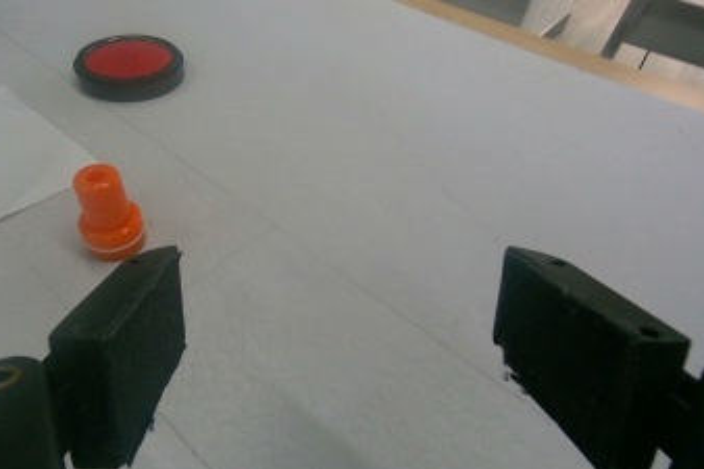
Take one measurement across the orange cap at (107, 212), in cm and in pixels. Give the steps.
True span: about 2.1 cm
Endpoints: (82, 216), (135, 208)
Span in the image = sqrt((135 - 82)^2 + (216 - 208)^2) = 54 px
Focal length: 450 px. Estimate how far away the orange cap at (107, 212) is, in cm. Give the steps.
Distance from the camera = focal length * true span / span in the image = 450 * 2.1 / 54 = 17.5 cm
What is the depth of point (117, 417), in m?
0.068
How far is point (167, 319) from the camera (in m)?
0.089
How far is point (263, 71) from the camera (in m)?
0.319
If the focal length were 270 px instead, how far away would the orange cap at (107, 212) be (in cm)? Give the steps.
Distance from the camera = focal length * true span / span in the image = 270 * 2.1 / 54 = 10.5 cm
